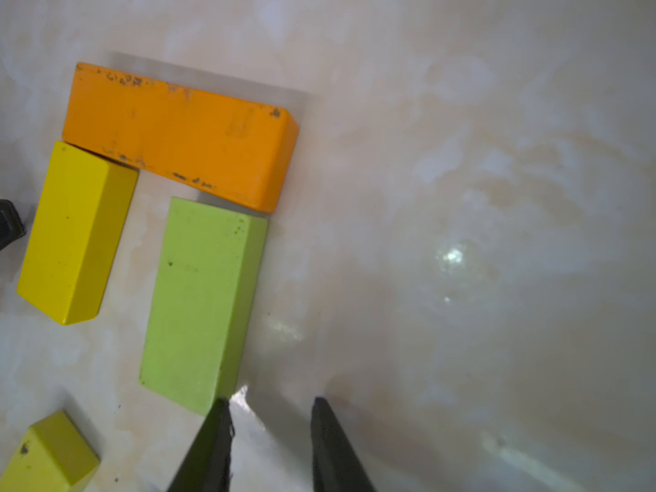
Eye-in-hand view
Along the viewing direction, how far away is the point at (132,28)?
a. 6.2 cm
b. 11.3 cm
b. 11.3 cm
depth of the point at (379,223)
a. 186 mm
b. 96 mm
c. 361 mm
b. 96 mm
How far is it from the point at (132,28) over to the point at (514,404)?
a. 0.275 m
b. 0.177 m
b. 0.177 m
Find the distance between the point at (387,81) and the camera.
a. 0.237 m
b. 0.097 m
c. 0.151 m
b. 0.097 m
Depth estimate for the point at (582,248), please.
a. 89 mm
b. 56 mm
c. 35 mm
a. 89 mm
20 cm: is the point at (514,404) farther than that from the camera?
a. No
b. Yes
a. No
